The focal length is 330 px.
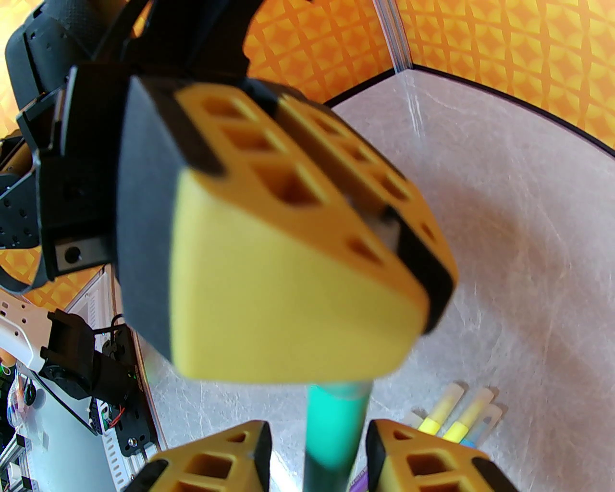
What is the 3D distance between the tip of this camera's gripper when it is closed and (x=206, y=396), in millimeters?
272

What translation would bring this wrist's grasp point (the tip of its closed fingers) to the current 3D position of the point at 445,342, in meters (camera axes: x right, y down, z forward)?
(0.117, 0.020, 0.174)

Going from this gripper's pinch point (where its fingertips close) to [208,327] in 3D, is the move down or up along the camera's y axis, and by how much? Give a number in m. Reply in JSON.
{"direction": "up", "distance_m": 0.040}

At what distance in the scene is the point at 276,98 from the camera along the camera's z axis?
2.92 inches

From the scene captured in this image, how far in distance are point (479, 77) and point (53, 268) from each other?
2.227ft

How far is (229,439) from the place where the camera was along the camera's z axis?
0.246ft

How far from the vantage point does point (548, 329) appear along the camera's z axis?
8.95 inches

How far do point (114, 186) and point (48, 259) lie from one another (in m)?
0.032

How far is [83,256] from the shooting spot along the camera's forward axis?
0.260 feet

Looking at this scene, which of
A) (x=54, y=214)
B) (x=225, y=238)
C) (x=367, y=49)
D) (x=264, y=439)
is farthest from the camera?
(x=367, y=49)

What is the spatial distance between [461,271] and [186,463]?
298 millimetres

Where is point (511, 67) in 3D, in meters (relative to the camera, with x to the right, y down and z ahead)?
(0.349, -0.345, 0.390)

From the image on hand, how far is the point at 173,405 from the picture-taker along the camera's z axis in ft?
1.061

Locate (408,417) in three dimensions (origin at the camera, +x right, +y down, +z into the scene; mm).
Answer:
(80, 127, 239)

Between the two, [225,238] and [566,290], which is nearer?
[225,238]

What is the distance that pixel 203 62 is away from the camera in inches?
3.20

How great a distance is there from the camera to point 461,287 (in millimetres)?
287

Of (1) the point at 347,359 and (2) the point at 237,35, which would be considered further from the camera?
(2) the point at 237,35

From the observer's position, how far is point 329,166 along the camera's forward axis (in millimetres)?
68

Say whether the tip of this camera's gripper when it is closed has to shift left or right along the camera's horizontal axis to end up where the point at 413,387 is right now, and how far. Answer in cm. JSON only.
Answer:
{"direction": "right", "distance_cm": 8.5}

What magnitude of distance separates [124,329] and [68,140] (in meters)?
0.434

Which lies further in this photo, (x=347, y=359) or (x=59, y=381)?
(x=59, y=381)

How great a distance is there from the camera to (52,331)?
0.837ft

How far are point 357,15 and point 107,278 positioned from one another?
74.1 centimetres

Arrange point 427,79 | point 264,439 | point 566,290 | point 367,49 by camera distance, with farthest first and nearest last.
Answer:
point 367,49 → point 427,79 → point 566,290 → point 264,439

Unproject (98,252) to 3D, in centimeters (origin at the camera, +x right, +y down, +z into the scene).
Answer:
(-6.6, -0.4, 8.2)

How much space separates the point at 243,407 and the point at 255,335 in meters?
0.291
